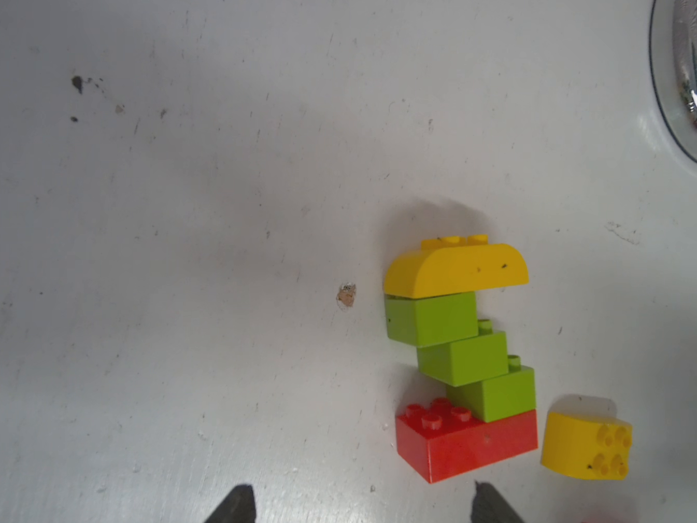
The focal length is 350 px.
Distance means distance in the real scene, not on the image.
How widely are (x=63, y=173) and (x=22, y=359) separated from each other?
6.8 cm

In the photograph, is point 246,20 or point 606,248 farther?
point 606,248

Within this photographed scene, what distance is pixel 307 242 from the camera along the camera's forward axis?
168mm

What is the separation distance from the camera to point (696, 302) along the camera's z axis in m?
0.278

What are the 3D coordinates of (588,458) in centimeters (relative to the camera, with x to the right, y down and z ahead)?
(14.3, 11.1, 20.2)

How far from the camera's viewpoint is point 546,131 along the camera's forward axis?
0.752 feet

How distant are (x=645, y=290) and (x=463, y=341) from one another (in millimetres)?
191

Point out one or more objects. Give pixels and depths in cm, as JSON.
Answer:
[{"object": "loose rounded yellow brick", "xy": [586, 447], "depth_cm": 20.3}, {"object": "long red brick", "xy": [465, 444], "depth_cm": 15.6}]

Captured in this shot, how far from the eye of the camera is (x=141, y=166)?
0.476 feet

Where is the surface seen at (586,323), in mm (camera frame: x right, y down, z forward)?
(159, 39, 233)

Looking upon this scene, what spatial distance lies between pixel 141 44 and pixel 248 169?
61mm

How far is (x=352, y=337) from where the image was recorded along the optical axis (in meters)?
0.173

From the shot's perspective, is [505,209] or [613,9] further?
[613,9]

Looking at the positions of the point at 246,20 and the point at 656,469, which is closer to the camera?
the point at 246,20

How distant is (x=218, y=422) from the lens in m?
0.148

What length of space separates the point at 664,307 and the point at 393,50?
10.30 inches

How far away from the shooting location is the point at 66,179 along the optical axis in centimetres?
13.5

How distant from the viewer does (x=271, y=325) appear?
0.159 meters
